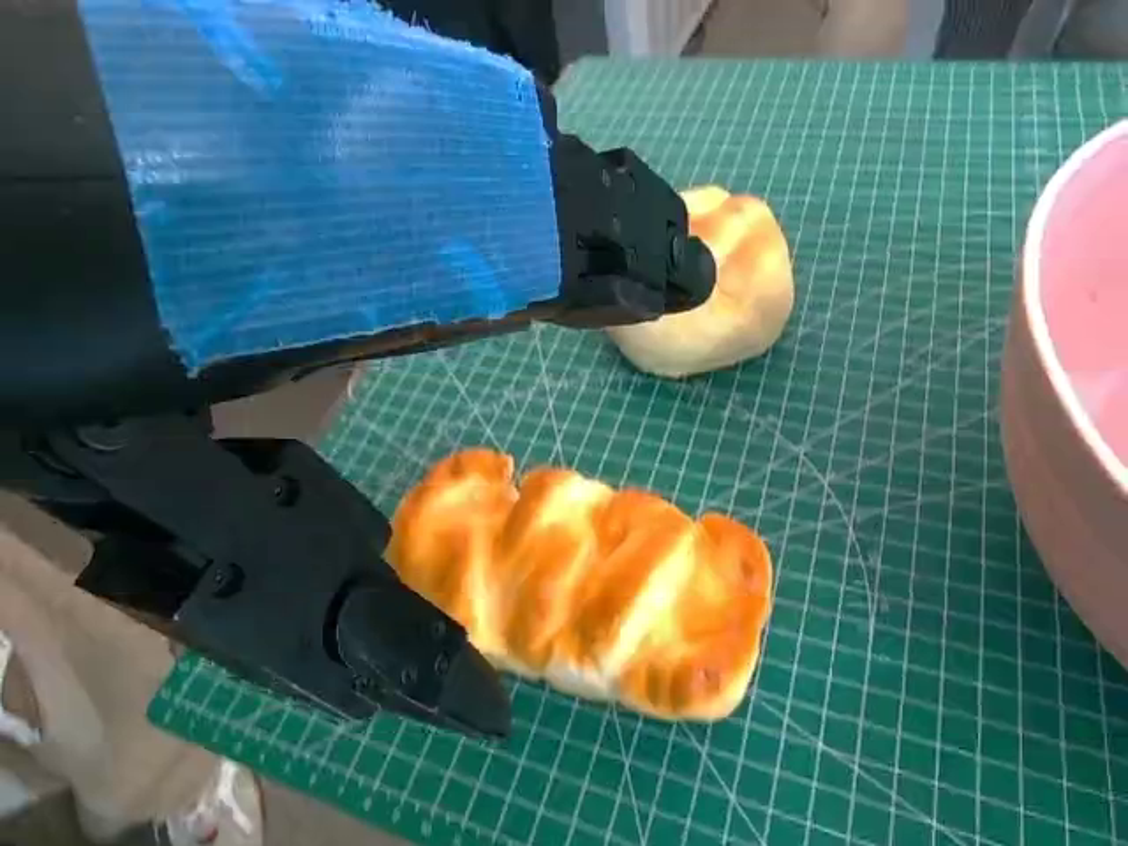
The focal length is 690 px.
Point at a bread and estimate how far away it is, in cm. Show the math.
Pixel: (582, 582)
Opposite edges: (548, 683), (605, 485)
Span in pixels = sqrt((605 - 548)^2 + (683 - 485)^2) = 206 px
Real span: about 5.7 cm
Depth = focal length * real span / span in pixels = 690 * 5.7 / 206 = 19.1 cm
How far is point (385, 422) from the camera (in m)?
0.28
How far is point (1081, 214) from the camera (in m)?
0.18
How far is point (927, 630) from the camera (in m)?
0.20
